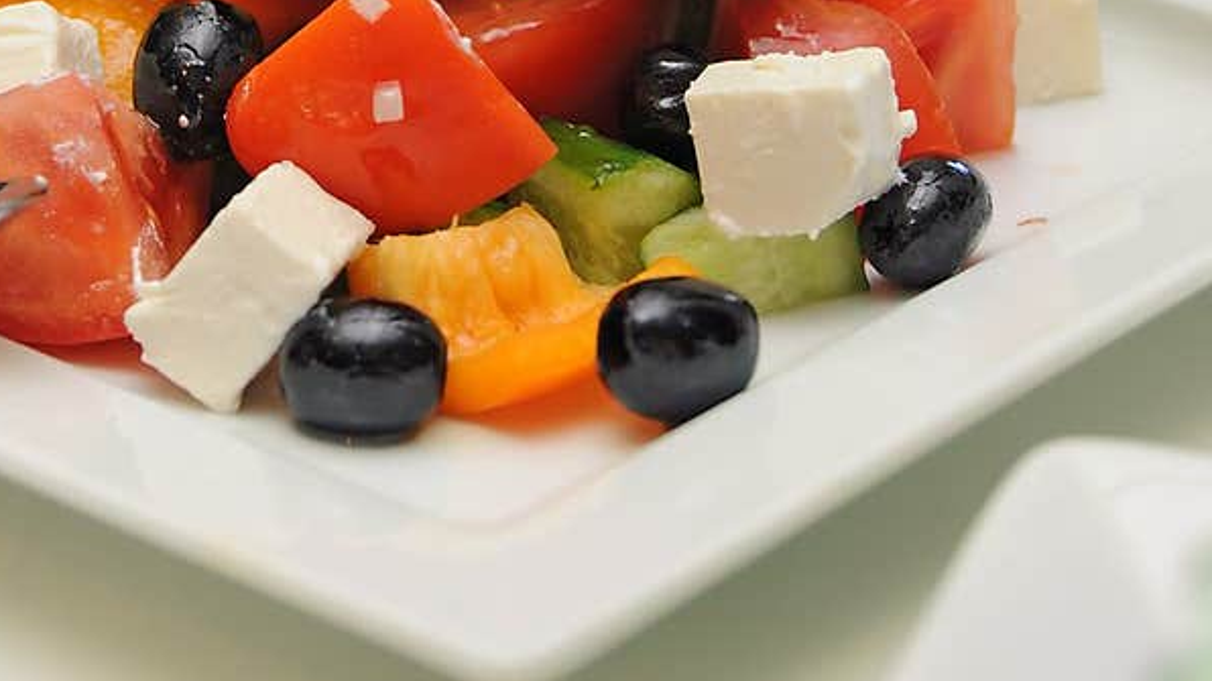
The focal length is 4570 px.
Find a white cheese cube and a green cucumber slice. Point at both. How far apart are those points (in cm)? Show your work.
White cheese cube: at (245, 285), depth ≈ 52.2 cm
Green cucumber slice: at (765, 259), depth ≈ 54.3 cm
Offset across the image ≈ 6.1 cm
Depth offset = 54.3 − 52.2 = 2.1 cm
Distance = √(offset across the image² + depth offset²) = √(6.1² + 2.1²) = 6.5 cm
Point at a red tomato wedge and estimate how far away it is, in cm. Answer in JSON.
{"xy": [62, 228], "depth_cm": 53.5}
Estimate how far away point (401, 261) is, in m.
0.534
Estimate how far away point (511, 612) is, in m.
0.465
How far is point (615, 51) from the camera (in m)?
0.573
